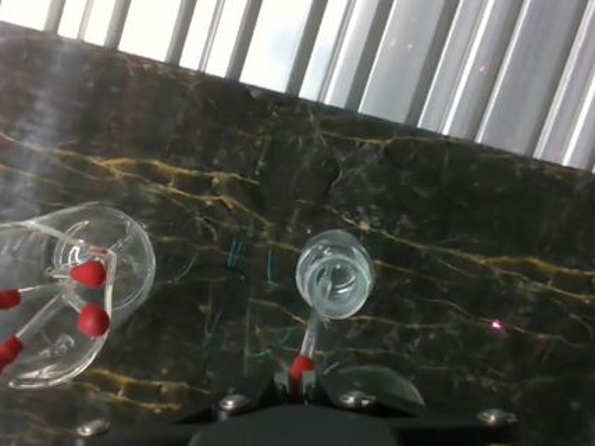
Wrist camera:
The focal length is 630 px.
| the small open vial distance from lens | 35cm |
| the spot at (292, 311) depth value | 42cm |
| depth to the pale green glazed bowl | not in view |
